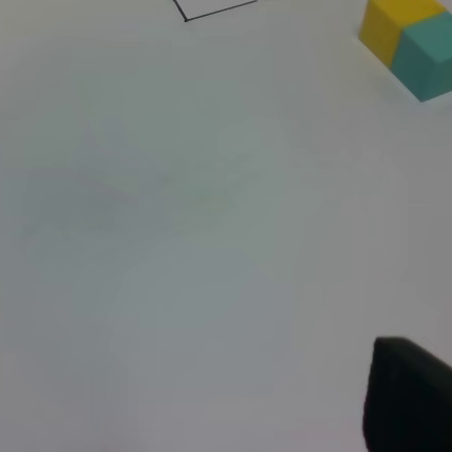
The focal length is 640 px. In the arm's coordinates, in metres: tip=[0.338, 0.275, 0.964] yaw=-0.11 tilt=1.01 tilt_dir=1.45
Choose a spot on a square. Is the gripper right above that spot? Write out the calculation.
Square: at (189, 13)
Spot straight below the gripper: below the picture
Gap right in the picture ≈ 0.038 m
Gap up in the picture ≈ 0.368 m
Picture right, in the arm's axes = (cos(yaw), sin(yaw)) = (cos(-0.11), sin(-0.11)) = (0.994, -0.110)
Picture up, in the arm's axes = (-sin(yaw), cos(yaw)) = (0.110, 0.994)
Move = gap right × picture right + gap up × picture up = 0.038 × (0.994, -0.110) + 0.368 × (0.110, 0.994) = (0.078, 0.362) m
Target = tip + move = (0.338, 0.275) + (0.078, 0.362) = (0.416, 0.637) m
Distance to move = √(0.078² + 0.362²) = 0.370 m
Lined up (within 0.02 m)? 0.370 ≥ 0.02, so no
